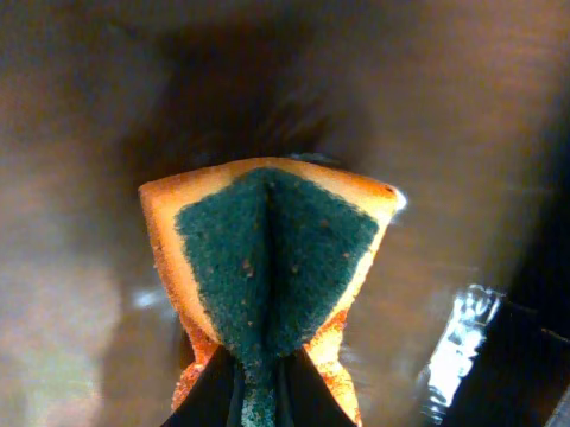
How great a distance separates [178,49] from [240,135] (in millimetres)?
25

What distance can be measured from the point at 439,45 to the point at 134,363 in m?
0.128

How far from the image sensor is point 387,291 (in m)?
0.124

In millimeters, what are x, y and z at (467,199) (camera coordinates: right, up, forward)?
(53, 4, 115)

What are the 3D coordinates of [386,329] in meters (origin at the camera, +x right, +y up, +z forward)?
(0.033, -0.038, 0.130)

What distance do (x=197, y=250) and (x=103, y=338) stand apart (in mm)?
65

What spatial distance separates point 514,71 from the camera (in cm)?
10.2

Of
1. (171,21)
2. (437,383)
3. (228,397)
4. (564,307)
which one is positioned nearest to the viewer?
(228,397)

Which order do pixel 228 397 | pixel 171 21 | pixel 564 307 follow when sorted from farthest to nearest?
pixel 564 307 > pixel 171 21 > pixel 228 397

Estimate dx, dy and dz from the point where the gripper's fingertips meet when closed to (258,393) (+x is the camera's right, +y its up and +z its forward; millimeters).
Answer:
(2, -2, -18)

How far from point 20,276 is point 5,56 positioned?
59 millimetres

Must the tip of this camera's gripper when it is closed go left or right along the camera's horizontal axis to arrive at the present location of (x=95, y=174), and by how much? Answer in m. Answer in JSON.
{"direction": "left", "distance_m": 0.042}

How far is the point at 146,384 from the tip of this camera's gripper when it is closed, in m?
0.055

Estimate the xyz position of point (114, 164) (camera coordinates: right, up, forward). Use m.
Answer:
(-0.044, 0.013, 0.097)

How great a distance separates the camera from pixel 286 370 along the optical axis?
0.071 m

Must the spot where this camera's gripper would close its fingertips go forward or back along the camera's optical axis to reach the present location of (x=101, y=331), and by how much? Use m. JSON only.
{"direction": "forward", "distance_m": 0.020}

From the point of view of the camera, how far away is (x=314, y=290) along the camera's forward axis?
79mm

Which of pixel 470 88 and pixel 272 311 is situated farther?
pixel 470 88

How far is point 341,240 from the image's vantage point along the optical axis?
7.8cm

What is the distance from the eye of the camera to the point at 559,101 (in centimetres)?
10.7

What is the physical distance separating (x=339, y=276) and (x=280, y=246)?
14 mm

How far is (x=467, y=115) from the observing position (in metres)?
0.105

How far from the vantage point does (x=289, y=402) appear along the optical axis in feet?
0.202

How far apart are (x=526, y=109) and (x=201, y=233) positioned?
93 mm

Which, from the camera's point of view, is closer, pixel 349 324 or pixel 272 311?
pixel 272 311

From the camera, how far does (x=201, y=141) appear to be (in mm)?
98

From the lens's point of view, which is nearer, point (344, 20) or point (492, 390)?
point (344, 20)
